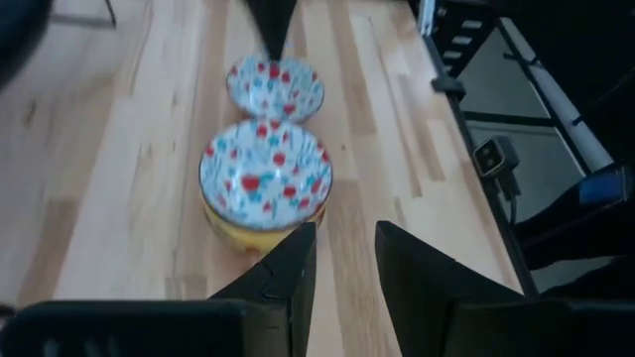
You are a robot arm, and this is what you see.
Relative to the yellow bowl at pixel (261, 241), is the floral mini bowl at pixel (265, 170) up or down in the image?
up

Tell me: is the yellow bowl at pixel (261, 241) closer to or farther from the camera than the patterned bowl at pixel (276, 88)?
closer

Determine whether the patterned bowl at pixel (276, 88) must be displaced right or left in the image frame to align with the gripper.
right

Considering only up and down in the image, which one takes the gripper toward the patterned bowl at pixel (276, 88)?
up

if the gripper stays where it is, does the yellow bowl at pixel (261, 241) have to go left to line up with it?
No.

From the floral mini bowl at pixel (265, 170), is the gripper toward the left or right edge of the image?
right

